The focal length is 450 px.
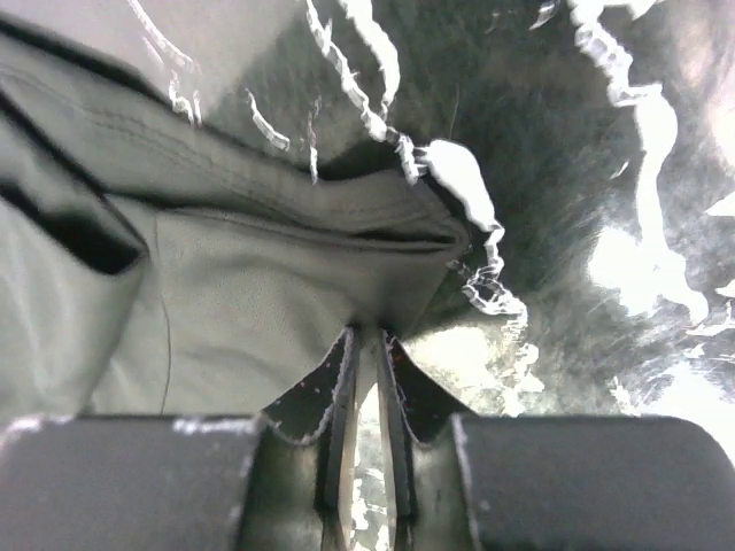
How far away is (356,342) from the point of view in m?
0.141

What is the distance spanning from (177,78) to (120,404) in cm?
16.0

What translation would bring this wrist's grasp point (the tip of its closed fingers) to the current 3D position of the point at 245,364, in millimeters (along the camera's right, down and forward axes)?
(-47, 13, 24)

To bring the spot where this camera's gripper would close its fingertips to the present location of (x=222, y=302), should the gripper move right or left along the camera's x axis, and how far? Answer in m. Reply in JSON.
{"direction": "left", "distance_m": 0.051}

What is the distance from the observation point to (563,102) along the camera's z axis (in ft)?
0.334

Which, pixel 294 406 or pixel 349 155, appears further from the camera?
pixel 349 155

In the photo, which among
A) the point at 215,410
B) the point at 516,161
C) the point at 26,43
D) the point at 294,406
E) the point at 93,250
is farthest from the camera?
the point at 215,410

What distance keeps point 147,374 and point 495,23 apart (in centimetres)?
18.7

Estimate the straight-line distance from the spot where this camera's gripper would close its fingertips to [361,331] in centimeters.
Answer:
0.3

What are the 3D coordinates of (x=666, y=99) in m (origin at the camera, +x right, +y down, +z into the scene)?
(0.064, -0.039, 0.096)

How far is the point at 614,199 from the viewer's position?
0.109 m

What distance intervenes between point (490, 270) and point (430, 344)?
0.034 meters

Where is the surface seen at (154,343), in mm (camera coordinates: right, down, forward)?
(-89, 26, 184)

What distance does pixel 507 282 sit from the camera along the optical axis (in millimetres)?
129

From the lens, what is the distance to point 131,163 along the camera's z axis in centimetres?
14.2

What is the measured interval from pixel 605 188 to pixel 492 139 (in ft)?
0.099

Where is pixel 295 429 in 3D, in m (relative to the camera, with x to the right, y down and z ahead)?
(-0.012, 0.024, 0.072)

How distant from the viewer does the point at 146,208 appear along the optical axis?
0.148m

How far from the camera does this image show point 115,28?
0.124m

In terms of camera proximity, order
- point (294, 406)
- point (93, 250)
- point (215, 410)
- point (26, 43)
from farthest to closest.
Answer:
point (215, 410) > point (93, 250) > point (26, 43) > point (294, 406)

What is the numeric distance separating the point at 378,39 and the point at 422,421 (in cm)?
8.7

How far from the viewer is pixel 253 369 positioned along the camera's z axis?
0.174m

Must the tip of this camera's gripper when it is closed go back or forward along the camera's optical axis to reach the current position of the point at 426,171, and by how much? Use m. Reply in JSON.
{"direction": "back", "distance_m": 0.030}

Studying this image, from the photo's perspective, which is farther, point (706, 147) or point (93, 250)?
point (93, 250)

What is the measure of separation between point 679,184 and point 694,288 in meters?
0.029

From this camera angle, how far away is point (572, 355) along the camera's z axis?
13.5 centimetres

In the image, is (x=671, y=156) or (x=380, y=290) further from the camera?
(x=380, y=290)
